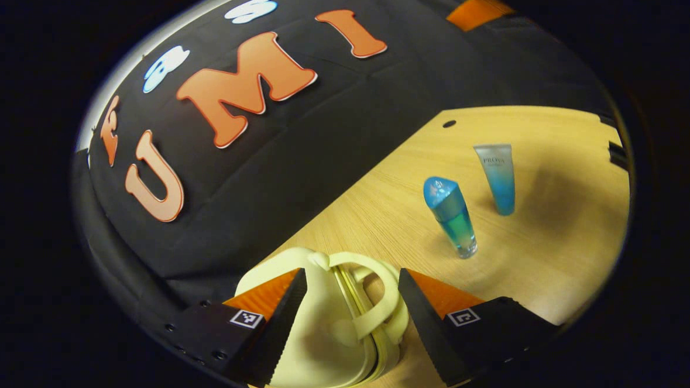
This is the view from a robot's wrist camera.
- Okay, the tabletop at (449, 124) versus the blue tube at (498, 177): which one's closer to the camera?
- the blue tube
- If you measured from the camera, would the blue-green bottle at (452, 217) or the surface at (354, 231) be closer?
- the blue-green bottle at (452, 217)
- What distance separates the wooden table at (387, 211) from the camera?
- 0.447 metres
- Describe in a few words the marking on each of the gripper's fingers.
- Black and white square tag
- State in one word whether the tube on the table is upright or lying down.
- Upright
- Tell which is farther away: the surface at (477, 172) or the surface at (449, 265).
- the surface at (477, 172)
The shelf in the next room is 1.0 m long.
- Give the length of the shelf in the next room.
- 1.0 m
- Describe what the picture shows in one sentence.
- A gripper reaches around a pale yellow pouch-like item on a wooden table, with a blue-green bottle and a blue tube nearby and orange letters on a black cloth behind.
